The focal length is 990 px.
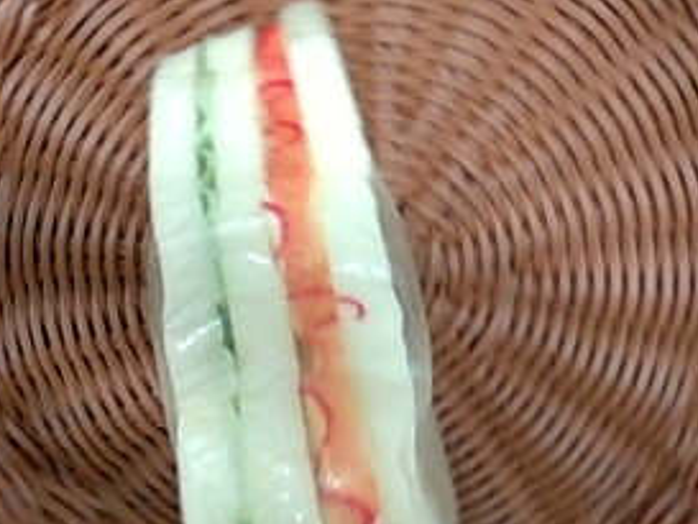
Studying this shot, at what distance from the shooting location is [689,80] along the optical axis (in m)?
0.27

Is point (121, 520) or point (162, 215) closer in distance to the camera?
point (162, 215)

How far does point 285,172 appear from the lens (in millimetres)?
208

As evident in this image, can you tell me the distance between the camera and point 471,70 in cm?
27.3

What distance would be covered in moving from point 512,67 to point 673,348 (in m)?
0.09

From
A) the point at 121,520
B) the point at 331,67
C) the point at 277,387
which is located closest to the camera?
the point at 277,387

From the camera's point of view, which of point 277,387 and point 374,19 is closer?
point 277,387

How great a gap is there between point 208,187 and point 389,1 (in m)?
0.09

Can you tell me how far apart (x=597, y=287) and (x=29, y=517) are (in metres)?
0.17

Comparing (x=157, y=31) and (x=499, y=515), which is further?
(x=499, y=515)

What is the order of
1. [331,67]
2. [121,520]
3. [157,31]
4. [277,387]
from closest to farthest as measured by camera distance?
1. [277,387]
2. [331,67]
3. [157,31]
4. [121,520]

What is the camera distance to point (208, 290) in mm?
200

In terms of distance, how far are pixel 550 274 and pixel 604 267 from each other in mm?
15

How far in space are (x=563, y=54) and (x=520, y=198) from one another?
4.1cm

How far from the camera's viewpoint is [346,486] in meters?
0.19

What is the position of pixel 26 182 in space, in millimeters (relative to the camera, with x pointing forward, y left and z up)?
(275, 90, 22)

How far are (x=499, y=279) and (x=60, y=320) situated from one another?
127 mm

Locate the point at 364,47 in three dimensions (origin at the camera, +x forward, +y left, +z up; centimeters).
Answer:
(27.2, -0.4, 5.9)

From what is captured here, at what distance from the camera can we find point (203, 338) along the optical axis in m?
0.20

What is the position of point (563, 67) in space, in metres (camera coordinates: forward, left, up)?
(0.273, -0.058, 0.053)

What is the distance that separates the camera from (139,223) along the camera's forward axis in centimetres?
28.1

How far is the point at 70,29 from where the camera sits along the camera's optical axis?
266 millimetres

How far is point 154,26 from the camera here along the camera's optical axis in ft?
0.89
